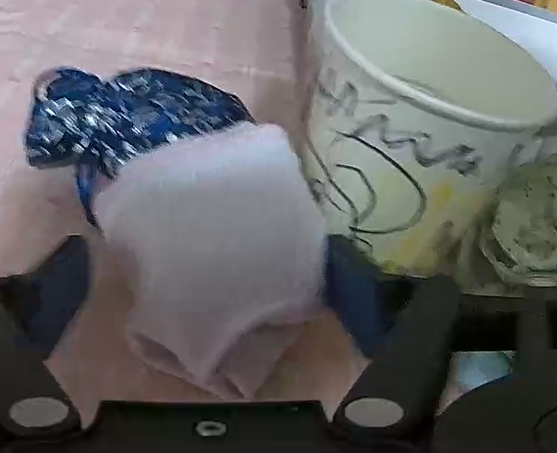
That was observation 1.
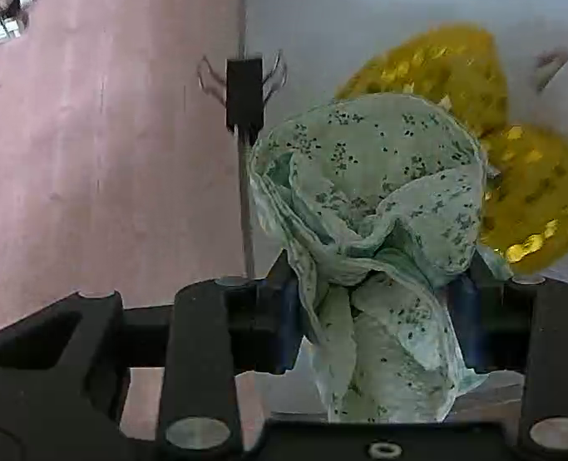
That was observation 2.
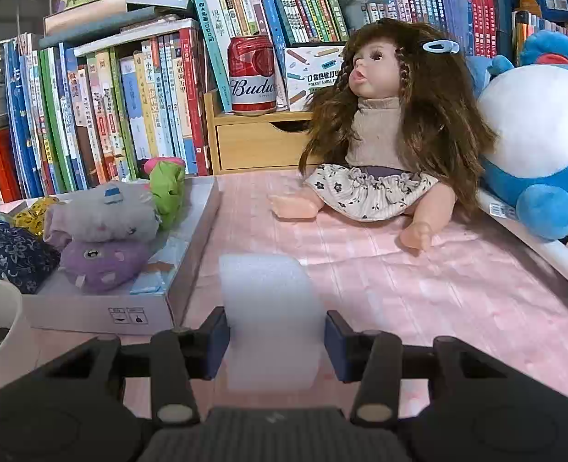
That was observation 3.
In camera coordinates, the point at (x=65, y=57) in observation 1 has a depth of 0.27 metres.
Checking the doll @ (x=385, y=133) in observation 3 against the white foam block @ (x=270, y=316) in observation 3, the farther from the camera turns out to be the doll.
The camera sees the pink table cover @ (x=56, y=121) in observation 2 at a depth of 0.30 metres.
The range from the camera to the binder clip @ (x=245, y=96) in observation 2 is 0.25 metres.
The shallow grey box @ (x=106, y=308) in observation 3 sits 0.20 metres from the camera.
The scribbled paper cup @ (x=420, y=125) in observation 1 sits 0.14 metres from the camera.
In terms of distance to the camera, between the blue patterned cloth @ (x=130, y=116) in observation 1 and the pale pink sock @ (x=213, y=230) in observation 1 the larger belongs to the blue patterned cloth.
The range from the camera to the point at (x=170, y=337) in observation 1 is 0.14 metres.
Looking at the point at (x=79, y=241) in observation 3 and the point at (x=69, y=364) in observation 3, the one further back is the point at (x=79, y=241) in observation 3.
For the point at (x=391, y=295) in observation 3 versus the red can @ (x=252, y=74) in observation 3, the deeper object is the red can @ (x=252, y=74) in observation 3.
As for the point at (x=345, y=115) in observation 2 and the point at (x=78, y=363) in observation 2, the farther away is the point at (x=345, y=115) in observation 2.
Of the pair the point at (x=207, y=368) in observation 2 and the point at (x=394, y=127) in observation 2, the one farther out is the point at (x=394, y=127) in observation 2.
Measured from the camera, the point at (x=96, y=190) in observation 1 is 0.18 metres away.
